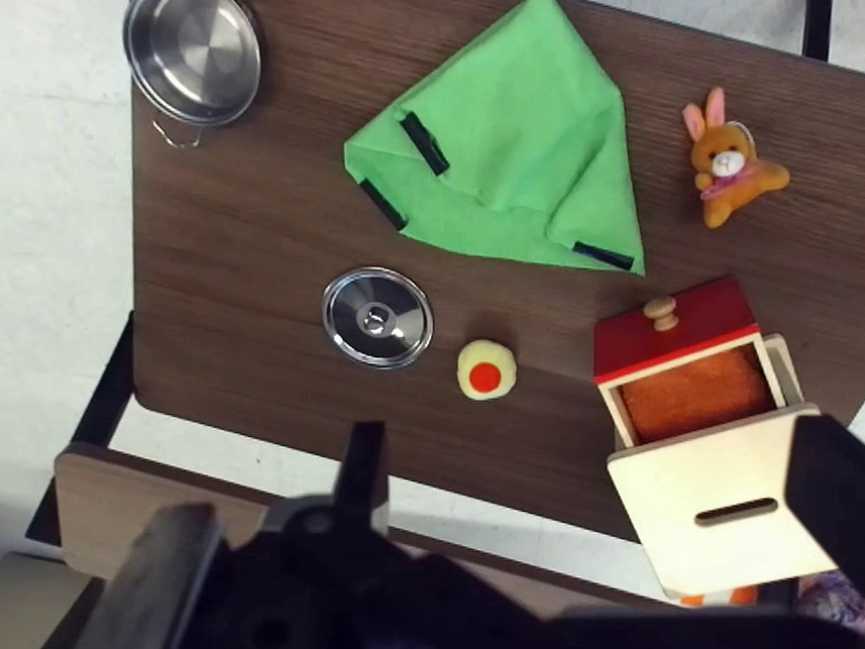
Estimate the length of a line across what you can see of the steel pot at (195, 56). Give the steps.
Real span ≈ 9.2 cm
Opposite edges: (129, 63), (261, 63)
Span in the image = 261 - 129 = 132 px
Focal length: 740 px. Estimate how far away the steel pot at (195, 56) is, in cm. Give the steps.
Depth = focal length · real span / span in the image = 740 · 9.2 / 132 = 51.6 cm
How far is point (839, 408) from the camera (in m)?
0.609
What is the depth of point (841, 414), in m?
0.611
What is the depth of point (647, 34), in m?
0.490
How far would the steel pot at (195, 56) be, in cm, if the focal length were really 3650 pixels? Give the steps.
Depth = focal length · real span / span in the image = 3650 · 9.2 / 132 = 254.4 cm
